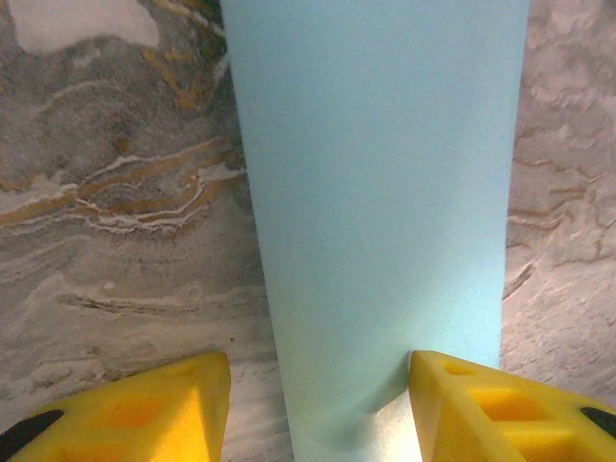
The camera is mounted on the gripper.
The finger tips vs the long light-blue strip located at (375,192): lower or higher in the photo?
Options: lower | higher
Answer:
lower
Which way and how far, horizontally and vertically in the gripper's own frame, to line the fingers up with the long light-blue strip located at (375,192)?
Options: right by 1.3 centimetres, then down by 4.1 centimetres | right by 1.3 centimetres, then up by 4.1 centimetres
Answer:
right by 1.3 centimetres, then up by 4.1 centimetres
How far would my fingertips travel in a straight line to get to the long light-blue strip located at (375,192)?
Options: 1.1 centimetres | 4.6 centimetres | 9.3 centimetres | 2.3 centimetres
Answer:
4.6 centimetres
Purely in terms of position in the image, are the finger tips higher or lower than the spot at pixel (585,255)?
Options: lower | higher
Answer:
lower
